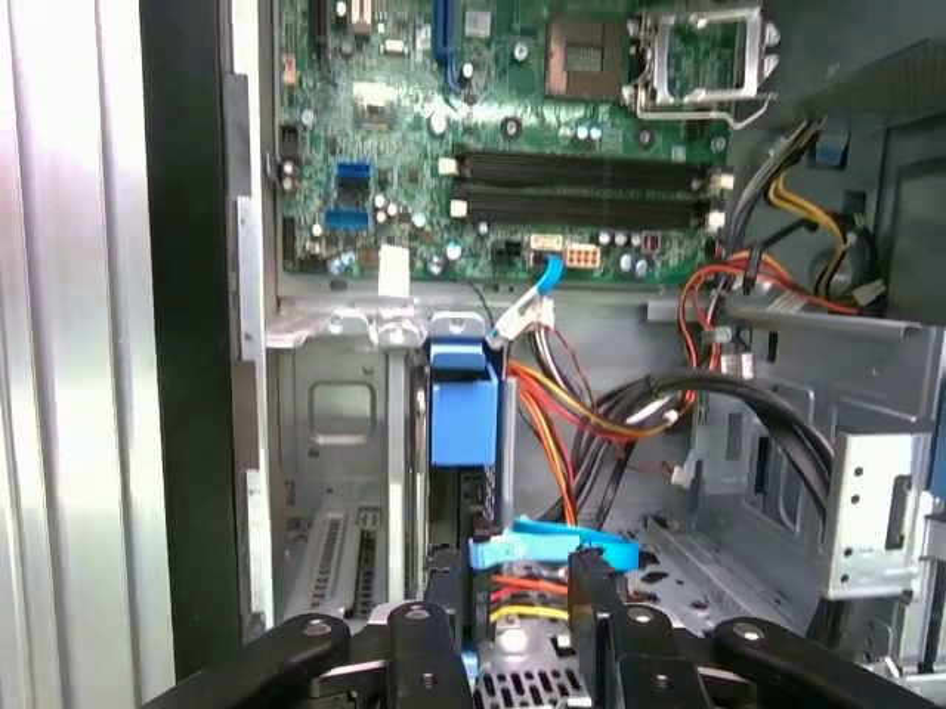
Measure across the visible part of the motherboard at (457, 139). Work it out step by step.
Real span ≈ 24.6 cm
Edge pixels: (279, 137), (728, 143)
Span in pixels = √((728 - 279)² + (143 - 137)²) = 449 px
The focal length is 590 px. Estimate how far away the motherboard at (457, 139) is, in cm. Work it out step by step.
Depth = focal length · real span / span in pixels = 590 · 24.6 / 449 = 32.3 cm
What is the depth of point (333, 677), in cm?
9.7
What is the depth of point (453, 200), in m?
0.306
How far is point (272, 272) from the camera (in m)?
0.300
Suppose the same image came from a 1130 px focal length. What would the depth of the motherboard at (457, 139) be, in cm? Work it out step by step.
Depth = focal length · real span / span in pixels = 1130 · 24.6 / 449 = 61.9 cm
